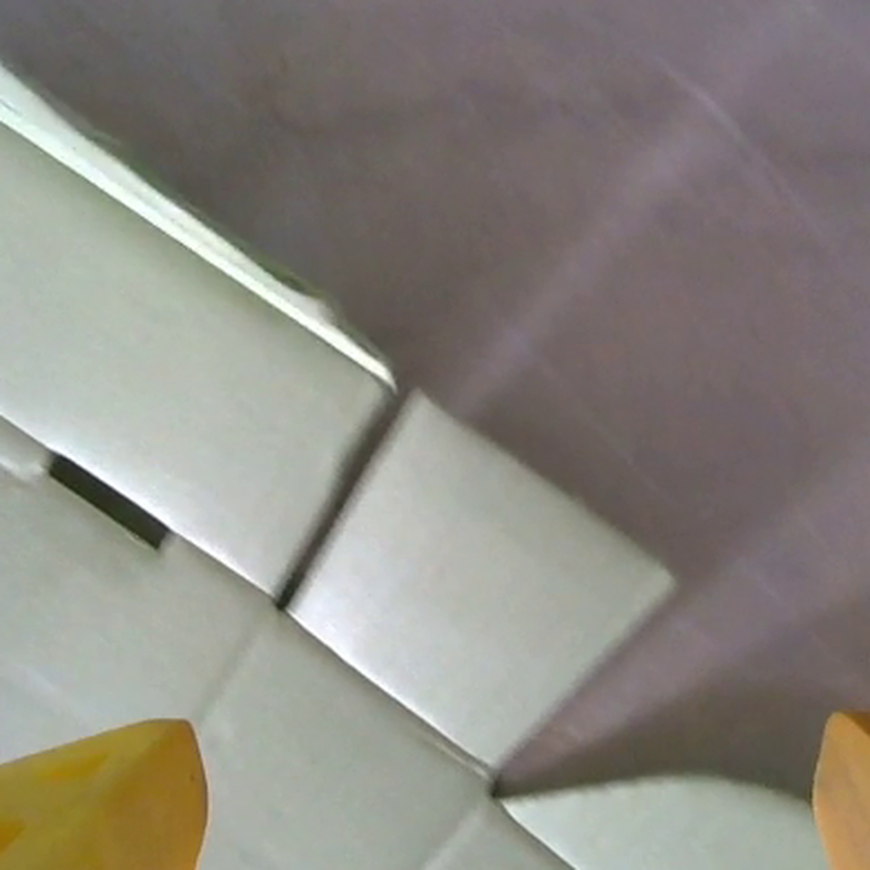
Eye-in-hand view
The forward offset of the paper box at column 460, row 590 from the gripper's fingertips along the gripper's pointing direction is 1.2 inches.
